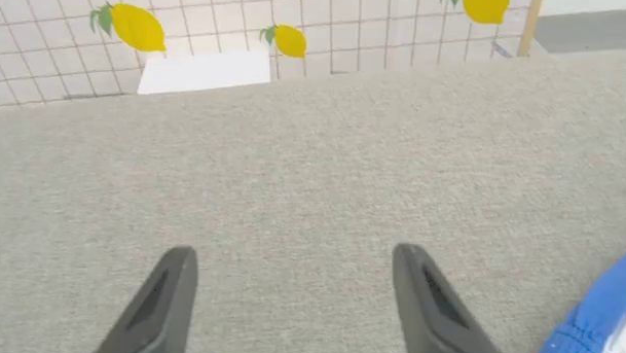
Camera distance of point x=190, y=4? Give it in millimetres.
848
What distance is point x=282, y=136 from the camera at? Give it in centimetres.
34.2
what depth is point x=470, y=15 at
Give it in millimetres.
919
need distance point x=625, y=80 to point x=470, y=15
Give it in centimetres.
57.2
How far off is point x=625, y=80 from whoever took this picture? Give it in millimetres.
387
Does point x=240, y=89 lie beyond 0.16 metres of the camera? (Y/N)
Y.
